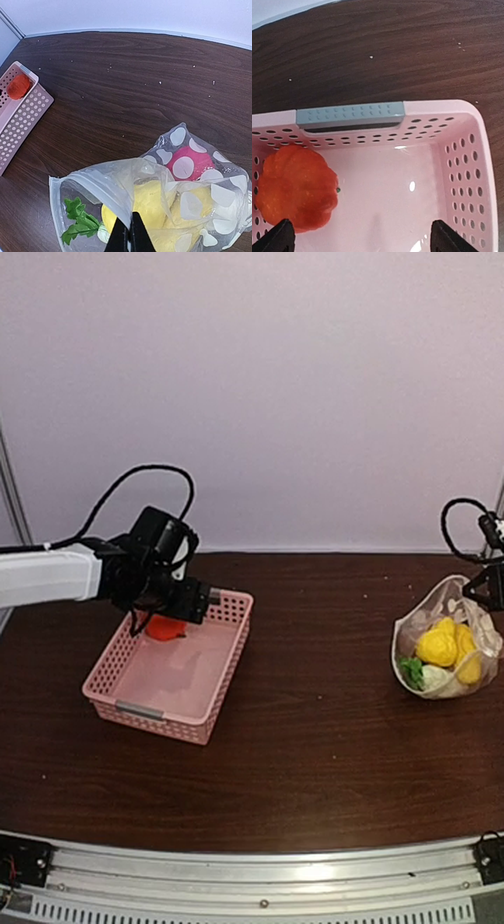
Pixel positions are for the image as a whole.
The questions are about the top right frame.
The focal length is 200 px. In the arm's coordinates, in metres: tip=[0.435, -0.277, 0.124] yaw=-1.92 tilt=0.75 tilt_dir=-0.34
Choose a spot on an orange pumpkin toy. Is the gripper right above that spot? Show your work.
Orange pumpkin toy: at (297, 187)
Spot straight below the gripper: (362, 213)
Error right in the image ≈ -0.050 m
Error up in the image ≈ 0.024 m
Image right, in the arm's axes = (cos(yaw), sin(yaw)) = (cos(-1.92), sin(-1.92)) = (-0.342, -0.940)
Image up, in the arm's axes = (-sin(yaw), cos(yaw)) = (0.940, -0.342)
Move = error right · image right + error up · image up = -0.050 · (-0.342, -0.940) + 0.024 · (0.940, -0.342) = (0.040, 0.039) m
Goal = tip + move = (0.435, -0.277) + (0.040, 0.039) = (0.475, -0.238) m
Distance to move = √(0.040² + 0.039²) = 0.056 m
Lined up (within 0.02 m)? 0.056 ≥ 0.02, so no
